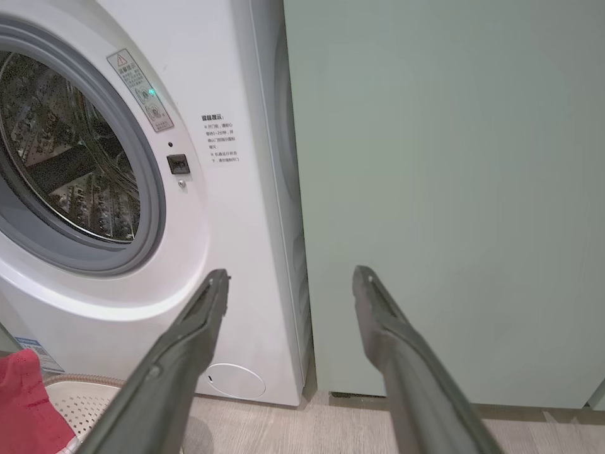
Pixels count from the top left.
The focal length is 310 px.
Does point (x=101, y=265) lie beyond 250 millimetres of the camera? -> Yes
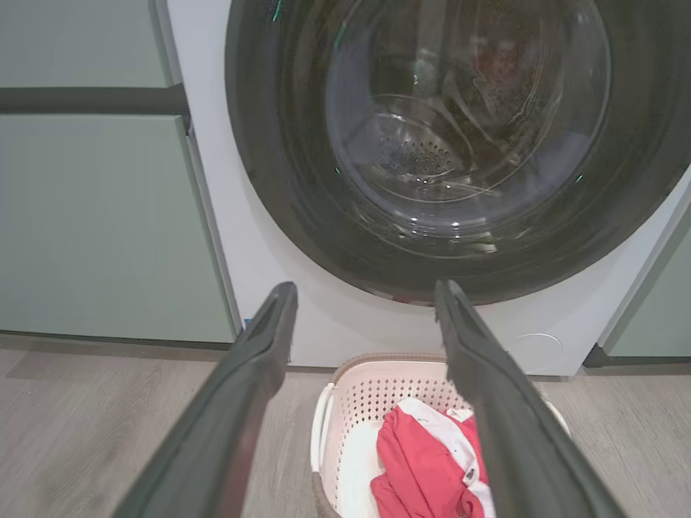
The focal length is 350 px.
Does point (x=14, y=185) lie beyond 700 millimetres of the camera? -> No
